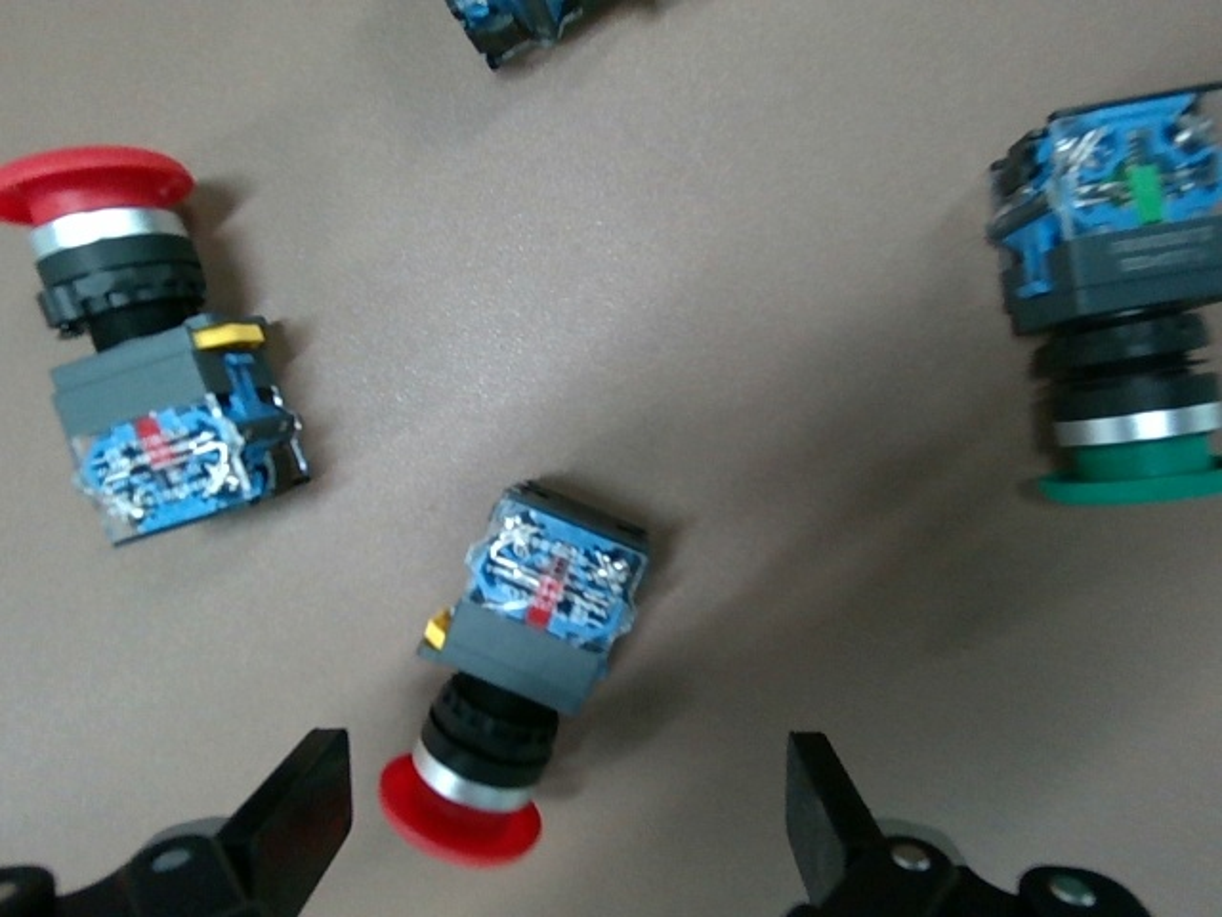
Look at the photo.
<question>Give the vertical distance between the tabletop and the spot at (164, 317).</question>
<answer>about 2.1 cm</answer>
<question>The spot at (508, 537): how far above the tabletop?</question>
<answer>about 2.6 cm</answer>
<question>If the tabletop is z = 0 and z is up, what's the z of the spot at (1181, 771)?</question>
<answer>about 0.0 cm</answer>
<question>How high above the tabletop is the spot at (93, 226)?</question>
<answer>about 2.7 cm</answer>
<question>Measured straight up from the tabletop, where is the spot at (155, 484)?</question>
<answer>about 2.7 cm</answer>
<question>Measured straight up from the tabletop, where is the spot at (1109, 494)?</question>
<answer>about 2.6 cm</answer>
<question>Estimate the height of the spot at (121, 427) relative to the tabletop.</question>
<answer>about 2.7 cm</answer>
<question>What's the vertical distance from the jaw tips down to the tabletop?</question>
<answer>about 2.0 cm</answer>
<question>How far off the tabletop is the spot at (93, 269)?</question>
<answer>about 2.8 cm</answer>
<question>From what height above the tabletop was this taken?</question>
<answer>about 17.6 cm</answer>
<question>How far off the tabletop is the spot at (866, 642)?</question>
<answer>about 0.0 cm</answer>
